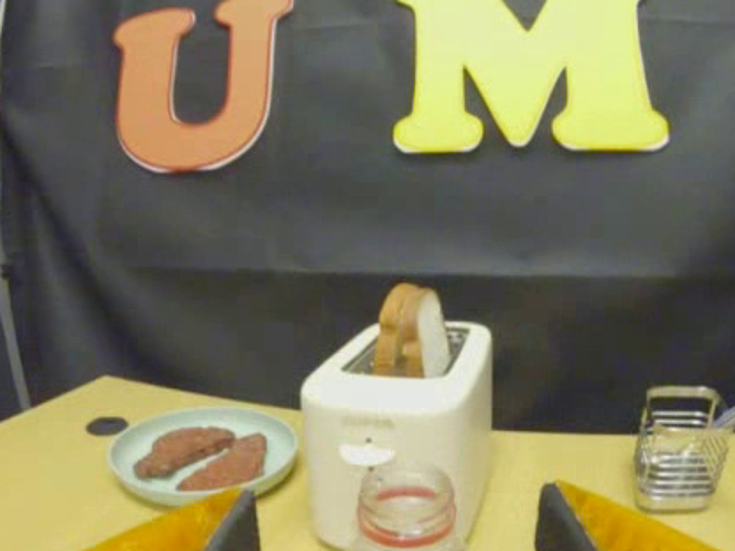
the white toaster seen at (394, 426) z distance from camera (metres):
0.394
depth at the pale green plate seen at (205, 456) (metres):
0.575
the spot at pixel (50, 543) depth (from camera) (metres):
0.409
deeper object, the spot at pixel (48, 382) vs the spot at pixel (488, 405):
spot at pixel (48, 382)
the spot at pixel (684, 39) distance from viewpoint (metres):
0.589
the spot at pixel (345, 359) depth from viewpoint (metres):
0.489
